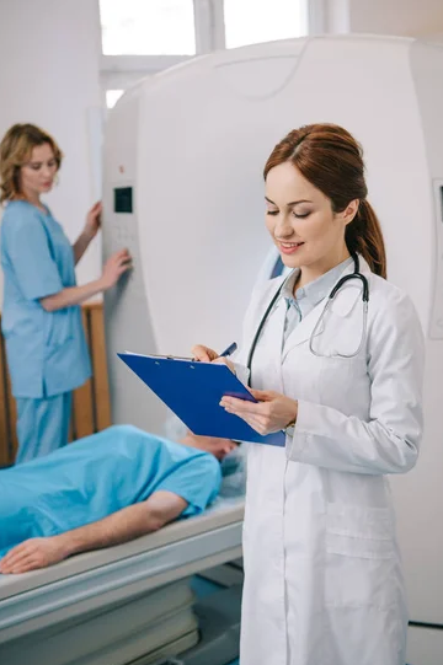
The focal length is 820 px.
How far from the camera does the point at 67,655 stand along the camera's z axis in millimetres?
1707

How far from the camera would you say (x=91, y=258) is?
10.8 ft

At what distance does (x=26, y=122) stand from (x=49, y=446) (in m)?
1.26

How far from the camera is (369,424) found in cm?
113

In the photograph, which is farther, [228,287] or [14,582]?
[228,287]

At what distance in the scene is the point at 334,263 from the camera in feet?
4.07

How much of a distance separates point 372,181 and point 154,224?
0.69 metres

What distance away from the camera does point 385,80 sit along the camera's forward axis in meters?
1.69

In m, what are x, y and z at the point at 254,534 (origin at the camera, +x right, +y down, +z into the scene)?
(0.05, 0.31, 1.26)

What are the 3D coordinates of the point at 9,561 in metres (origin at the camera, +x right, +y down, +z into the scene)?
(-0.41, 0.44, 1.58)

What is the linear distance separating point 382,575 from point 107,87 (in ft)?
8.61

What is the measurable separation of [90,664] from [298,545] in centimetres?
80

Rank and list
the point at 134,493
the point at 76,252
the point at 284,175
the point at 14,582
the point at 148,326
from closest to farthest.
the point at 284,175 → the point at 14,582 → the point at 134,493 → the point at 148,326 → the point at 76,252

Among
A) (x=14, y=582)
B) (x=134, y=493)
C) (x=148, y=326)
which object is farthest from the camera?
(x=148, y=326)

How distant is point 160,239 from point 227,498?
696mm

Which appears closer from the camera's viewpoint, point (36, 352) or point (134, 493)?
point (134, 493)

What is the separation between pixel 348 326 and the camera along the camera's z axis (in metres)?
1.17

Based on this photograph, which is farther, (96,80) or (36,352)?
(96,80)

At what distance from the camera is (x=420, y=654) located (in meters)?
1.84

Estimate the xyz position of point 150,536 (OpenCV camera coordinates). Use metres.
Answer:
(-0.15, 0.44, 1.75)

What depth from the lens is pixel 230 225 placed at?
6.59ft

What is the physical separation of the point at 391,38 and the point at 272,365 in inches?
34.9

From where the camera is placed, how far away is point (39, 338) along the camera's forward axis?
100 inches
